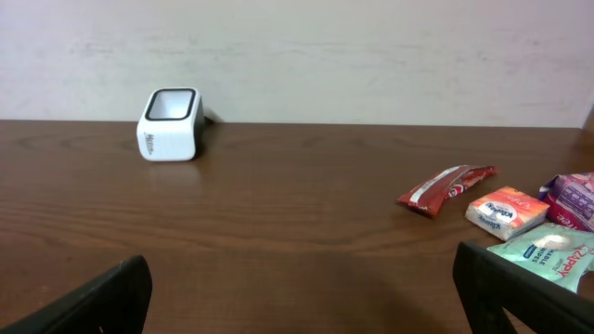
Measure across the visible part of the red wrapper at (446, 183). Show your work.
True size ≈ 3.4 cm
Edge pixels: (439, 173), (454, 195)
Size in pixels = sqrt((454 - 439)^2 + (195 - 173)^2) = 27 px
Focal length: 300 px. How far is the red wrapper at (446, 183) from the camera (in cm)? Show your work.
Distance = focal length * true size / size in pixels = 300 * 3.4 / 27 = 37.8 cm
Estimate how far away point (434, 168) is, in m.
0.469
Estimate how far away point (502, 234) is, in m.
0.326
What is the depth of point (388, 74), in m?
0.554
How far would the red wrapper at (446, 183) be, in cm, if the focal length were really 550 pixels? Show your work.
Distance = focal length * true size / size in pixels = 550 * 3.4 / 27 = 69.3 cm
